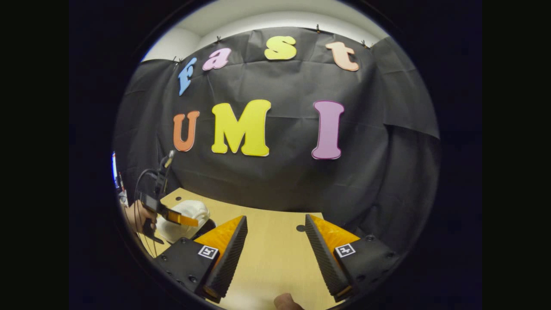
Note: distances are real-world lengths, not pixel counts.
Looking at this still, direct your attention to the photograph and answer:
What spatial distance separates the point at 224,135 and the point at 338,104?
641 millimetres

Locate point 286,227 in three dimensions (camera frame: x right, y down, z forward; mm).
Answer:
(72, 353, 677)

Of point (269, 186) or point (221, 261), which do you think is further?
point (269, 186)

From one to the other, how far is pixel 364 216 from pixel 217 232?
100.9 cm

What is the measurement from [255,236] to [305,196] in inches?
14.43

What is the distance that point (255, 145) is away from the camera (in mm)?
717

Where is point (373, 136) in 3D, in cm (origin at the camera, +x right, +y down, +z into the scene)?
(56.4, -20.3, 63.6)

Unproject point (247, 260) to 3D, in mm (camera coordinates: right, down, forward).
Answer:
(-103, 424, 447)

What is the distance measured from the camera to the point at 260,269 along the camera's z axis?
40.1 cm

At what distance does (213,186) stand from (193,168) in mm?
206

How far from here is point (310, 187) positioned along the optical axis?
0.745m

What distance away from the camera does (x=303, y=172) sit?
723 millimetres

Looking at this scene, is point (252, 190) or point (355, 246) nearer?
point (355, 246)

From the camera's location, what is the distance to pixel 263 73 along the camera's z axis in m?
0.609

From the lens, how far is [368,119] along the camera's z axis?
2.019ft

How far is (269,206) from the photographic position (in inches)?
32.58

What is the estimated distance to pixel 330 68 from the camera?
0.551m

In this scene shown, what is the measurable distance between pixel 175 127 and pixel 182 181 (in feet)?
1.525

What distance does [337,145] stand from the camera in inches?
26.03

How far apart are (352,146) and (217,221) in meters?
0.867

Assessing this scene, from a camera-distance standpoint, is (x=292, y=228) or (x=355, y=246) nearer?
(x=355, y=246)
